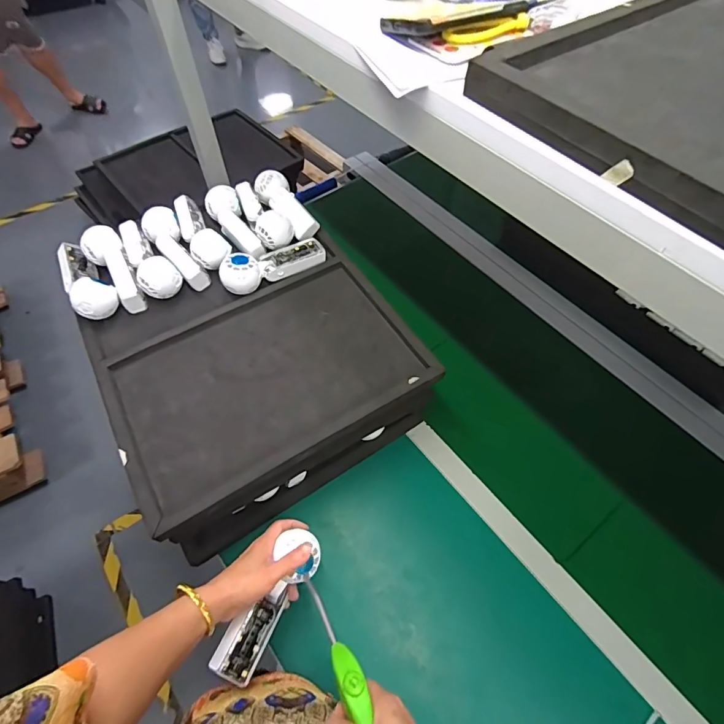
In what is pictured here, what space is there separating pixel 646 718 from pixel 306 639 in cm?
44.1

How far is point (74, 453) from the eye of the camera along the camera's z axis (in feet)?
4.94

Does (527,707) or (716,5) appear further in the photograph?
(527,707)

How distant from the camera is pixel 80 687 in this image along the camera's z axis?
11.28 inches

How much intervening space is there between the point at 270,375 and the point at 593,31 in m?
0.52

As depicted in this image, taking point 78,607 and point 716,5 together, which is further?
point 78,607

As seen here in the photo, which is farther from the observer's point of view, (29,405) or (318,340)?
(29,405)

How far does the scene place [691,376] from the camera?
82.7 cm

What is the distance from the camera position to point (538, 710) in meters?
0.54

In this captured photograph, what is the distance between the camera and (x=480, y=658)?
569mm

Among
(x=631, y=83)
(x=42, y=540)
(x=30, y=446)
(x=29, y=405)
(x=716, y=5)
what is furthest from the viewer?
(x=29, y=405)

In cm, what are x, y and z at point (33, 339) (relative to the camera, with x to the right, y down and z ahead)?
(-142.6, -9.7, 182.0)

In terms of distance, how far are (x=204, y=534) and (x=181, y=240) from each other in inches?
18.86

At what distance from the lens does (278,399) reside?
0.58 m

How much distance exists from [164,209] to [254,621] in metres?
0.65

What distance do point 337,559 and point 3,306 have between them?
6.564ft

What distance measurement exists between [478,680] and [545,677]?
3.45 inches

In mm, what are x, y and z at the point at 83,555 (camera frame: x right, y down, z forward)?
(-908, 630, 1365)

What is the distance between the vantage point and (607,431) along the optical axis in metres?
0.92

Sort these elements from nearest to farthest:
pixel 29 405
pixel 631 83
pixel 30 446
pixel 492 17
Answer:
pixel 631 83
pixel 492 17
pixel 30 446
pixel 29 405

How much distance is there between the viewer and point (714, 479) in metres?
0.76

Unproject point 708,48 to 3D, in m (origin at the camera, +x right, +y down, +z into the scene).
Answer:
(0.313, -0.284, 0.379)

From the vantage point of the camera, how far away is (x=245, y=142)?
5.330ft
